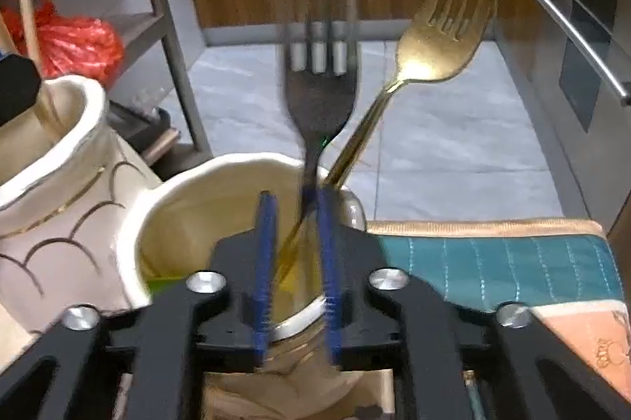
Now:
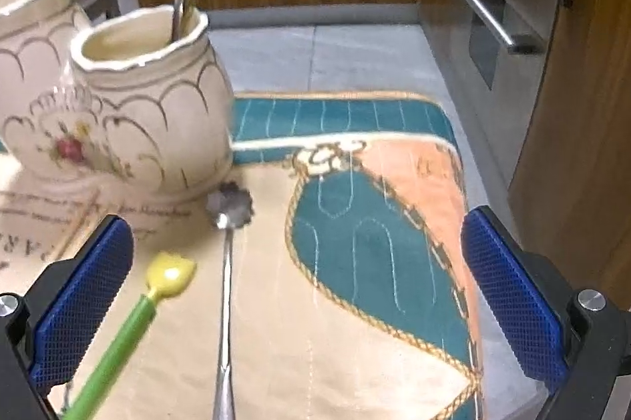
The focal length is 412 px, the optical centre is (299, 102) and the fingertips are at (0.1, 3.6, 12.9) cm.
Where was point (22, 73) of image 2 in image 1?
[40, 289]
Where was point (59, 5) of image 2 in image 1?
[89, 176]
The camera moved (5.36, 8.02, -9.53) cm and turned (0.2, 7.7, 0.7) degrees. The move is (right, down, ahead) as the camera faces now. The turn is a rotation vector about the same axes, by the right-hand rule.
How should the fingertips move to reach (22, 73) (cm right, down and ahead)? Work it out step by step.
In image 1: (40, 289)
Lens distortion: too large to triangulate
Depth ≈ 19.1 cm
Right of the camera ≈ -15.4 cm
Down from the camera ≈ -1.6 cm
From the fingertips = (right, down, depth) - fingertips = (-15.4, -1.6, 19.1) - (0.1, 3.6, 12.9) = (-15.5, -5.2, 6.2) cm
Between the fingers? no
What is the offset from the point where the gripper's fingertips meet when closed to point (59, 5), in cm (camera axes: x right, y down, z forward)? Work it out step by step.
In image 1: (89, 176)
Lens distortion: too large to triangulate
Depth ≈ 20.2 cm
Right of the camera ≈ -13.7 cm
Down from the camera ≈ -5.5 cm
From the fingertips = (right, down, depth) - fingertips = (-13.7, -5.5, 20.2) - (0.1, 3.6, 12.9) = (-13.8, -9.1, 7.3) cm
Between the fingers? no
